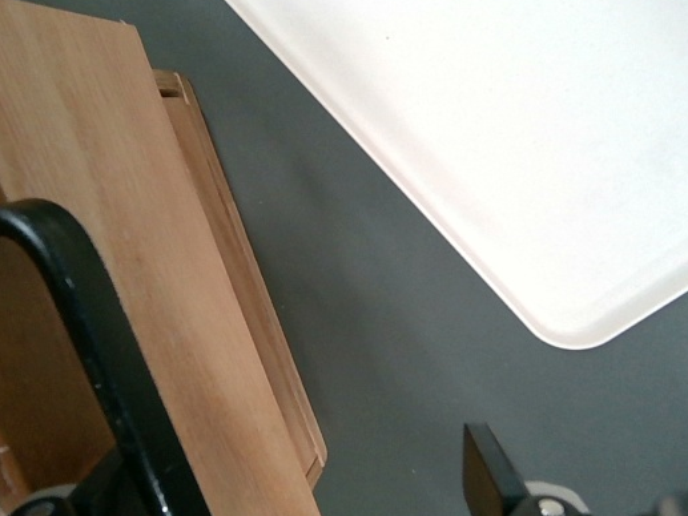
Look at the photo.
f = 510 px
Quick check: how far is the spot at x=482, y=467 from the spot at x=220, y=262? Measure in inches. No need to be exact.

6

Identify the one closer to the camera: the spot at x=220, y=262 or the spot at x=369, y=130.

spot at x=220, y=262

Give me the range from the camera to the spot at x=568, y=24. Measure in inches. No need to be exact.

12

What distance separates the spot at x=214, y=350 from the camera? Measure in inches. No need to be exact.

8

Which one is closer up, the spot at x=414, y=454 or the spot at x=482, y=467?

spot at x=482, y=467

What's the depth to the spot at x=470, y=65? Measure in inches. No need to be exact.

13

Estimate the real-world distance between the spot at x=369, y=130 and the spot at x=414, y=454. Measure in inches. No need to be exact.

10

